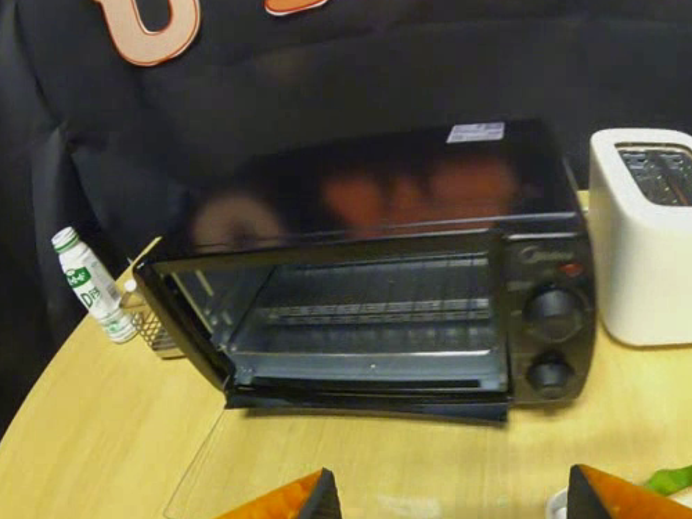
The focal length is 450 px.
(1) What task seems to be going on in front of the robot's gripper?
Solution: The robot seems to be working with the open appliance in front of it, perhaps to put food in it or close its door.
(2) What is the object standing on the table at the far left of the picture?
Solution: A white and green bottle
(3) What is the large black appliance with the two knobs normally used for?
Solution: It is normally used for toasting, baking or heating food.
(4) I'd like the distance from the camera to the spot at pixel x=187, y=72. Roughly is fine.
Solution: 73 cm
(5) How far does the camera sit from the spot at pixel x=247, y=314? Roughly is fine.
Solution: 42 cm
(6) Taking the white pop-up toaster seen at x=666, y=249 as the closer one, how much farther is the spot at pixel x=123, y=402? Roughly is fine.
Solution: 21 cm
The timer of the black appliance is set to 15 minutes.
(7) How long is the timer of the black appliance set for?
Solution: It is set for 15 minutes.
